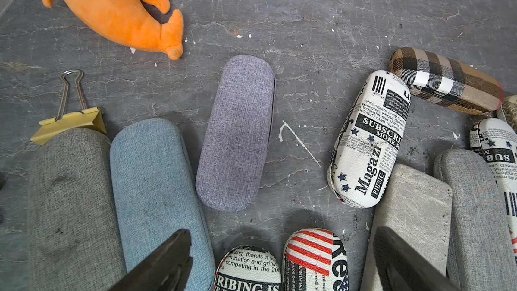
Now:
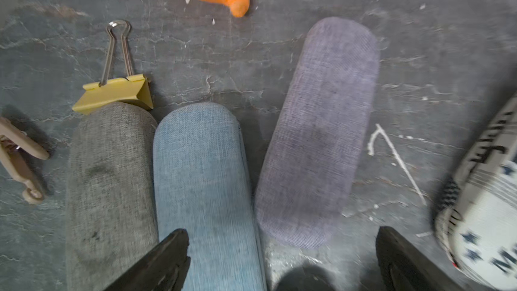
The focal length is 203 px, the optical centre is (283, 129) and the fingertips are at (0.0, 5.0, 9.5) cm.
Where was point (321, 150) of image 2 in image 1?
[239, 137]
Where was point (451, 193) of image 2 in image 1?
[332, 155]
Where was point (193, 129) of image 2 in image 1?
[143, 136]
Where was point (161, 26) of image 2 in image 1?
[111, 71]
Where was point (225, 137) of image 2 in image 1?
[169, 138]
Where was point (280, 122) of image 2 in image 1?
[209, 123]
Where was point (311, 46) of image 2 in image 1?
[227, 73]
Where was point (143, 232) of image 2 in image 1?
[103, 219]
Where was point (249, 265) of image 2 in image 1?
[194, 225]
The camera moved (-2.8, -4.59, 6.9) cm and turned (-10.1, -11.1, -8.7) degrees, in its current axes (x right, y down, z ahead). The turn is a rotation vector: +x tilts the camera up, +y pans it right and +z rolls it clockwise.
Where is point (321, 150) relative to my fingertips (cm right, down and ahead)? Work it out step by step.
In image 1: (239, 137)
Lens distortion: small
With the camera's turn undone = (239, 137) rotated by (10.1, 11.1, 8.7) degrees = (281, 98)
Shift in y = 98 - 150 = -52 px
Pixels from centre = 98 - 129 = -31 px
Depth = (focal length * move down - pixels from centre * move ahead) / shift = (203 * (-4.59) - (-31) * 6.9) / (-52) = (-931.77 - (-213.9)) / (-52) = -717.87 / (-52) = 13.8 cm
Right of the camera = (x - centre x) * depth / focal length = (321 - 283) * 13.8 / 203 = 2.6 cm
Down from the camera = (y - centre y) * depth / focal length = (150 - 129) * 13.8 / 203 = 1.4 cm
Offset = (right, down, depth) - fingertips = (2.6, 1.4, 13.8) - (0.0, 5.0, 9.5) = (2.6, -3.6, 4.3) cm
Would closing now pinch that exact spot? no
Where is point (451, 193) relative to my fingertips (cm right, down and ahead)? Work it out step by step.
In image 1: (332, 155)
Lens distortion: small
With the camera's turn undone = (332, 155) rotated by (10.1, 11.1, 8.7) degrees = (373, 130)
Shift in x = 373 - 451 = -78 px
Pixels from centre = 373 - 283 = 90 px
Depth = (focal length * move right - pixels from centre * move ahead) / shift = (203 * (-2.8) - 90 * 6.9) / (-78) = (-568.4 - 621) / (-78) = -1189.4 / (-78) = 15.2 cm
Right of the camera ~ 12.6 cm
Down from the camera ~ 4.6 cm
Offset = (right, down, depth) - fingertips = (12.6, 4.6, 15.2) - (0.0, 5.0, 9.5) = (12.6, -0.4, 5.7) cm
Would closing now pinch that exact spot? no
